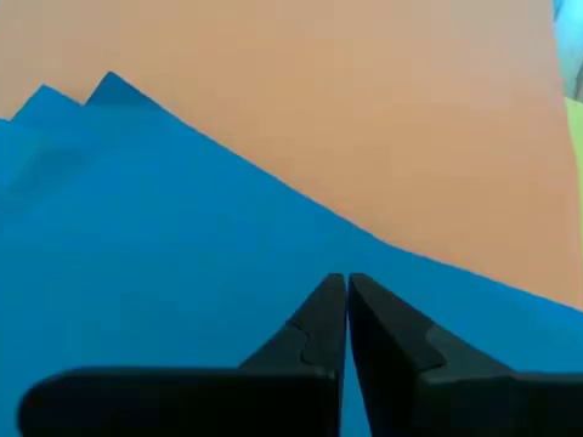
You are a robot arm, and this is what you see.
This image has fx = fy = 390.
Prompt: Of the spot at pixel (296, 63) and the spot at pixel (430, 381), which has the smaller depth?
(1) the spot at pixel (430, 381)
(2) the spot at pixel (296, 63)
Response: (1)

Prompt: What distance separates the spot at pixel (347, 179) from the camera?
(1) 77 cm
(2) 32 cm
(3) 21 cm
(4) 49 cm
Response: (3)

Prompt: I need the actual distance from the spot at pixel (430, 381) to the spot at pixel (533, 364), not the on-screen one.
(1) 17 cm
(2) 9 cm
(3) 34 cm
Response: (1)

